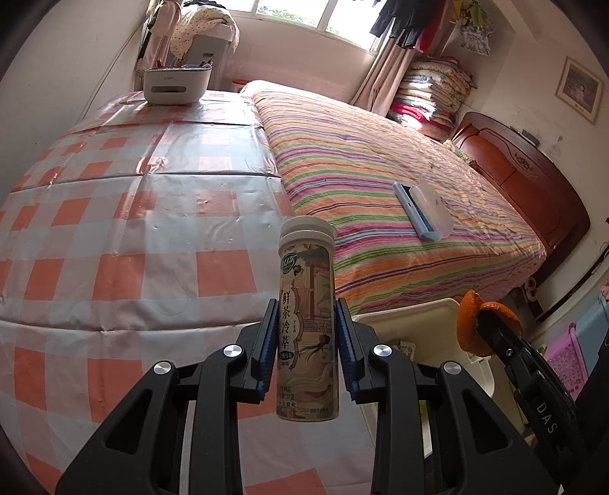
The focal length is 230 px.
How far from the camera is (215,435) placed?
4.1 cm

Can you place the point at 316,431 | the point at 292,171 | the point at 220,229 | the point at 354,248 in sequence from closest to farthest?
the point at 316,431 → the point at 220,229 → the point at 354,248 → the point at 292,171

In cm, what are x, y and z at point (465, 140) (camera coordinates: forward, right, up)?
(179.3, 163.3, 113.2)

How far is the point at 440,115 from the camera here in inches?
73.83

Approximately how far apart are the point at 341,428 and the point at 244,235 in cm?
22.4

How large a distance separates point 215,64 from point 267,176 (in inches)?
72.47

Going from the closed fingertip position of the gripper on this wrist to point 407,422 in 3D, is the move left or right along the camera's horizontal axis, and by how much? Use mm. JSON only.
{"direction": "right", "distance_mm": 27}

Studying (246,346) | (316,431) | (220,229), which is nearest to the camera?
(246,346)

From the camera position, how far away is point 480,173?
64.39 inches

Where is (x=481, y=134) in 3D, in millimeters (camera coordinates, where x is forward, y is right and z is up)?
(1644, 1769, 1166)

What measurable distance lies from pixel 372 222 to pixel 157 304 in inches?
12.36

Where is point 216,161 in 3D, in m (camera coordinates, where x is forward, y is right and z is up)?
(0.358, -0.152, 0.152)

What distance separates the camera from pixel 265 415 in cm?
14.5

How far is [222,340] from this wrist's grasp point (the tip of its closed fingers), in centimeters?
9.2

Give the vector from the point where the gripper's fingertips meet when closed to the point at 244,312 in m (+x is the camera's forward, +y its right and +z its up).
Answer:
(0.071, -0.055, -0.021)

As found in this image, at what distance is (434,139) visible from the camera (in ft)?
6.805

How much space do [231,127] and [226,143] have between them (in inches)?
3.92

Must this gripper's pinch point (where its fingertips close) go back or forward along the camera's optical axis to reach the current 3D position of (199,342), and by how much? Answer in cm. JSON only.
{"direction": "forward", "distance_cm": 3.8}

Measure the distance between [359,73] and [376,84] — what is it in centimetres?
26.7

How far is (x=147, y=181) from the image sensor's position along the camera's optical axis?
0.275 meters

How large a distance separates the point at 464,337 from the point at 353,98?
3.047 metres

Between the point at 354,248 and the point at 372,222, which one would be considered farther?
the point at 372,222

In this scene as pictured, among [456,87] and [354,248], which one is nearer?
[354,248]

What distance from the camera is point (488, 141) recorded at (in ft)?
5.197

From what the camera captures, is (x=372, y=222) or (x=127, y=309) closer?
(x=127, y=309)

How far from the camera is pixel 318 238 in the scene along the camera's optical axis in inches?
4.74

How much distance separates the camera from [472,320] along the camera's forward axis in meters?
0.114
